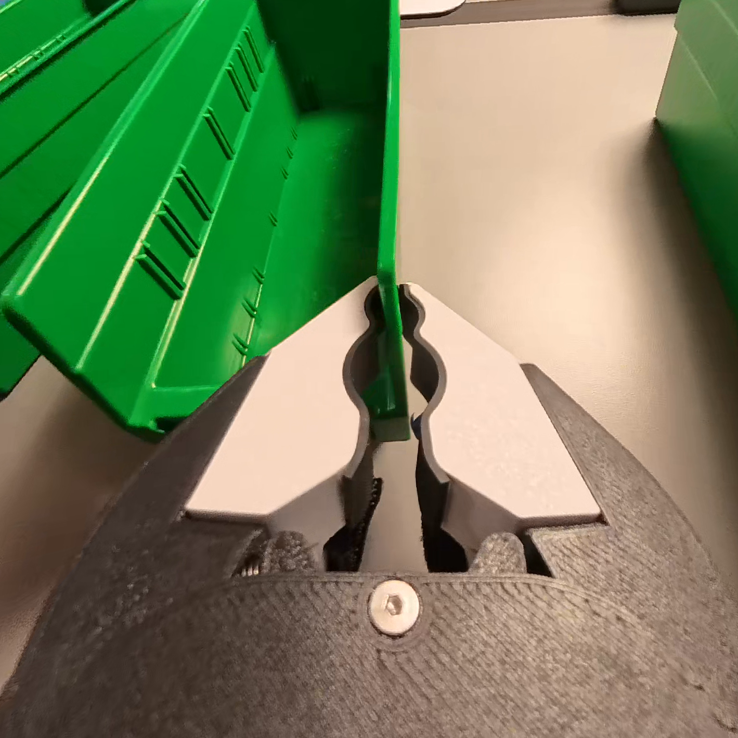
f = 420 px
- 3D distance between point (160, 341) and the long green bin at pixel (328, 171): 17.3 cm.
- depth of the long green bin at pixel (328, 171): 27.1 cm.
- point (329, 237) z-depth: 24.3 cm.
